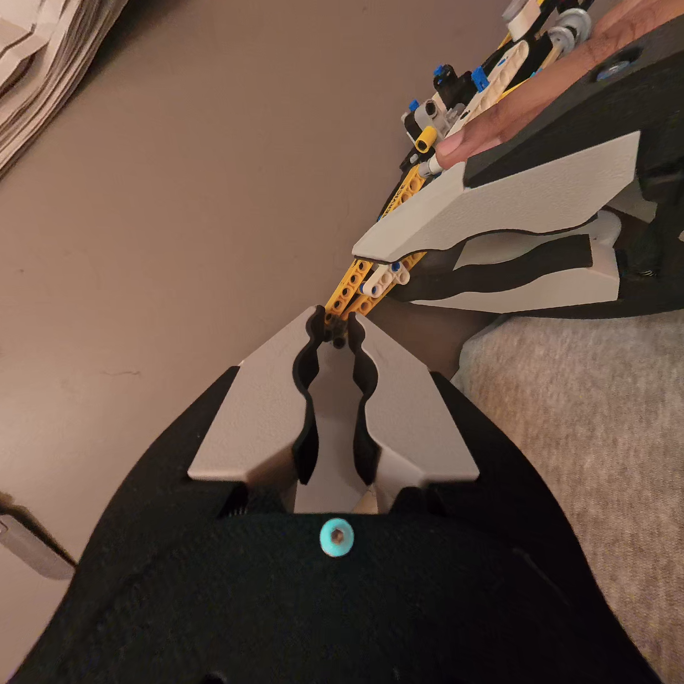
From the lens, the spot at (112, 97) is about 5.4 in away.
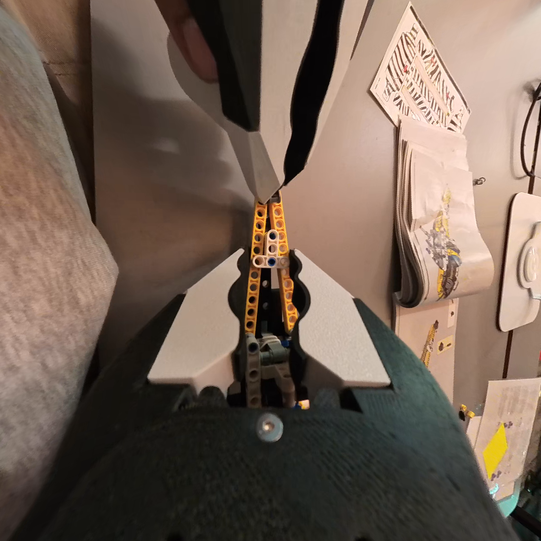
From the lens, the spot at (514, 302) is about 15.1 in away.
